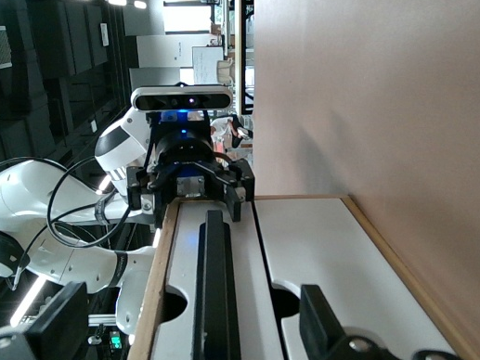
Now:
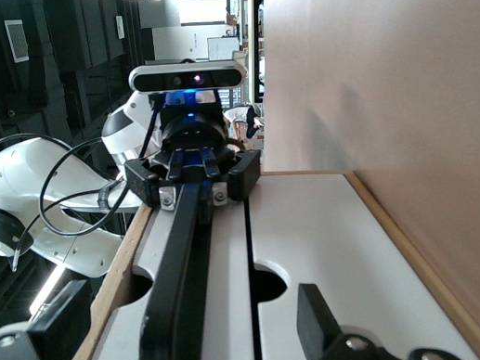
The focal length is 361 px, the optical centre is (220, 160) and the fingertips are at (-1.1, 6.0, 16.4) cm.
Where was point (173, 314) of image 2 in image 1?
[225, 330]
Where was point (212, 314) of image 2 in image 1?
[245, 329]
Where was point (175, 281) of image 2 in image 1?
[222, 302]
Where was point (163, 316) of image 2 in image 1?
[219, 332]
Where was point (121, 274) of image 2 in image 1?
[157, 293]
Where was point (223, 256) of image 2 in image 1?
[245, 276]
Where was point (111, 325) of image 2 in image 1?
[158, 339]
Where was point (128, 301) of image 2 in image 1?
[165, 317]
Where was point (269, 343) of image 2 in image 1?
[295, 354]
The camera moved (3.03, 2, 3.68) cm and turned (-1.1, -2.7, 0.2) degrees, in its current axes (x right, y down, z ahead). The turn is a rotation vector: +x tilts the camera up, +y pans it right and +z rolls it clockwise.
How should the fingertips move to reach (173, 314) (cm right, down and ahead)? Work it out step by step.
In image 1: (225, 330)
Lens distortion: small
With the camera's turn undone = (225, 330) rotated by (1.1, 2.7, -0.2) degrees = (242, 322)
Shift in x = 242 − 173 = 69 px
Pixels from centre = 242 − 220 = 22 px
Depth = (focal length × move right − pixels from centre × move ahead) ÷ shift = (361 × 3.03 − 22 × 3.68) ÷ 69 = (1093.83 − 80.96) ÷ 69 = 1012.87 ÷ 69 = 14.7 cm
Right of the camera = (x − centre x) × depth ÷ focal length = (173 − 220) × 14.7 ÷ 361 = -1.9 cm
Down from the camera = (y − centre y) × depth ÷ focal length = (314 − 160) × 14.7 ÷ 361 = 6.3 cm
From the fingertips = (right, down, depth) − fingertips = (-1.9, 6.3, 14.7) − (-1.1, 6.0, 16.4) = (-0.8, 0.3, -1.7) cm
If I closed now, would that point be between the fingertips? yes
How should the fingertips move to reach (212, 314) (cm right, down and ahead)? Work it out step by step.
In image 1: (245, 329)
Lens distortion: small
With the camera's turn undone = (245, 329) rotated by (1.1, 2.7, -0.2) degrees = (262, 321)
Shift in x = 262 − 212 = 50 px
Pixels from centre = 262 − 220 = 42 px
Depth = (focal length × move right − pixels from centre × move ahead) ÷ shift = (361 × 3.03 − 42 × 3.68) ÷ 50 = (1093.83 − 154.56) ÷ 50 = 939.27 ÷ 50 = 18.8 cm
Right of the camera = (x − centre x) × depth ÷ focal length = (212 − 220) × 18.8 ÷ 361 = -0.4 cm
Down from the camera = (y − centre y) × depth ÷ focal length = (314 − 160) × 18.8 ÷ 361 = 8.0 cm
From the fingertips = (right, down, depth) − fingertips = (-0.4, 8.0, 18.8) − (-1.1, 6.0, 16.4) = (0.7, 2.0, 2.4) cm
If I closed now, would that point be between the fingertips? no
